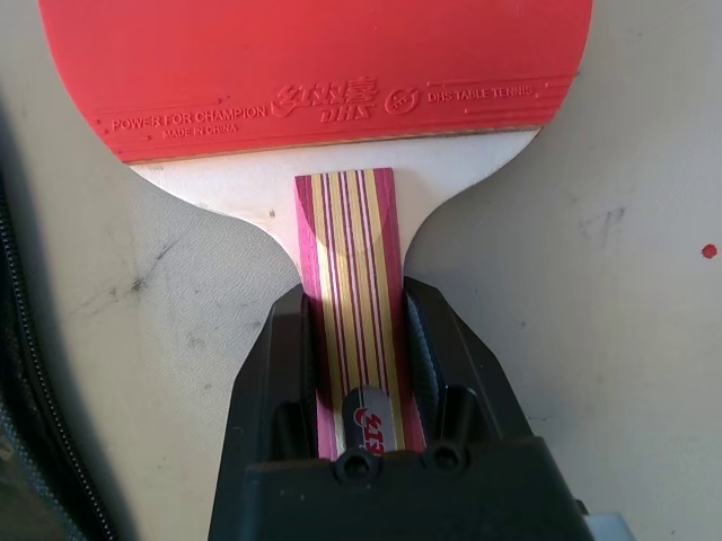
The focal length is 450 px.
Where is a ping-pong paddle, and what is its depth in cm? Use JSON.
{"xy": [229, 100], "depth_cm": 11.2}
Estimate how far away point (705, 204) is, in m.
0.142
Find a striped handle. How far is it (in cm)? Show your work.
Pixel: (346, 209)
Edges: (313, 317), (402, 309)
Span in pixels = √((402 - 313)² + (317 - 309)²) = 89 px
Actual span ≈ 2.3 cm
Depth = focal length × actual span / span in pixels = 450 × 2.3 / 89 = 11.6 cm
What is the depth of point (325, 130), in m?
0.115
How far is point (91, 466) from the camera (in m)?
0.138
